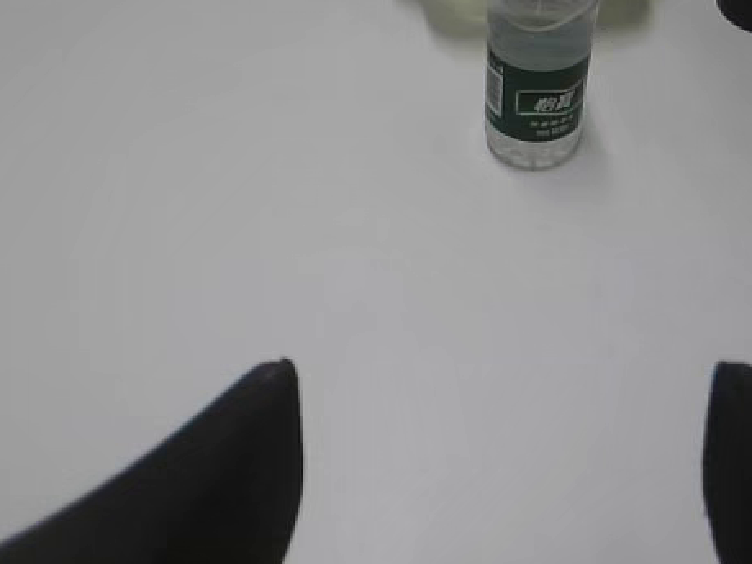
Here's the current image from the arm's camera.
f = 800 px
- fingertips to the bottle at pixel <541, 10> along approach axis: 12.3 inches.
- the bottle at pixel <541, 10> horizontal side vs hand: Right.
